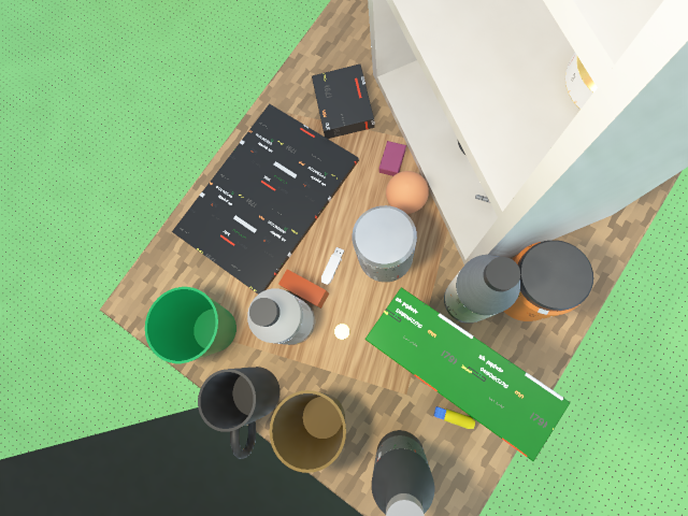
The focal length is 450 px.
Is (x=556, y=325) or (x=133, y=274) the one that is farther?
(x=133, y=274)

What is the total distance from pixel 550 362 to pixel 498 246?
0.681ft

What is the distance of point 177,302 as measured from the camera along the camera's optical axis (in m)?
0.563

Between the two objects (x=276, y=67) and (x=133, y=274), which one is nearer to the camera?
(x=133, y=274)

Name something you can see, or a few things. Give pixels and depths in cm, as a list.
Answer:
- book (266, 198): 64.3 cm
- box (469, 373): 37.0 cm
- cup (187, 326): 60.5 cm
- bottle (483, 288): 42.8 cm

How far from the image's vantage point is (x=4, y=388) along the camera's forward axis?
1.575m

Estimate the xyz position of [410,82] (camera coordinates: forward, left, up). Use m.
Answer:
(0.652, -0.096, 0.255)

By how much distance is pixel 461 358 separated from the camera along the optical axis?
0.374m

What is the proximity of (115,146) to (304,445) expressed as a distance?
1.602m

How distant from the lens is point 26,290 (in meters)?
1.646

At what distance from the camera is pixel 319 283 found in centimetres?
61.9

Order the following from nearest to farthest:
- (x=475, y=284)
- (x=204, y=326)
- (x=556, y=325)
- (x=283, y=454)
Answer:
(x=475, y=284) → (x=283, y=454) → (x=556, y=325) → (x=204, y=326)

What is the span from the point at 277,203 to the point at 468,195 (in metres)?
0.264

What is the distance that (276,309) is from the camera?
0.471m

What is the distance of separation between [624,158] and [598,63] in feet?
0.384

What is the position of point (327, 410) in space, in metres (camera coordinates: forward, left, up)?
(0.579, 0.021, -0.196)

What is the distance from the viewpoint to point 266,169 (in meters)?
0.653

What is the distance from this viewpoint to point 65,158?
174.8 centimetres
